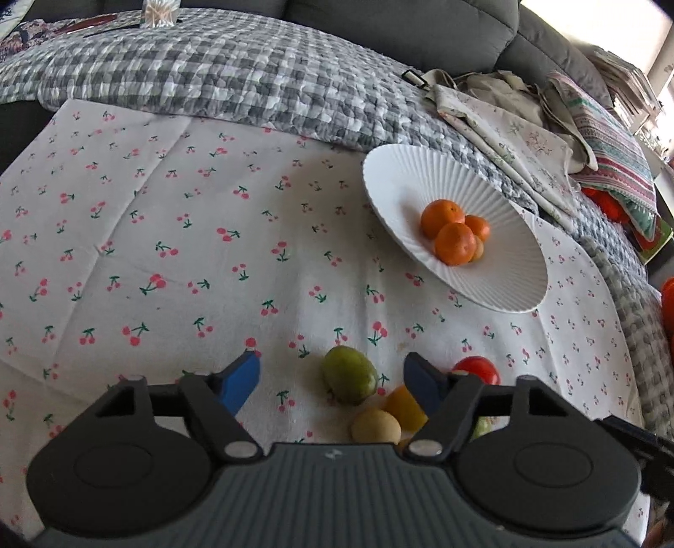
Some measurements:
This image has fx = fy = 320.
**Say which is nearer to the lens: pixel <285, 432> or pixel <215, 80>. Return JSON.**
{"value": "pixel <285, 432>"}

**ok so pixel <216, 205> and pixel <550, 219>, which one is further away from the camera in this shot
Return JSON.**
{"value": "pixel <550, 219>"}

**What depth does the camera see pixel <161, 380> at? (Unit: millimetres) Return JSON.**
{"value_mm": 147}

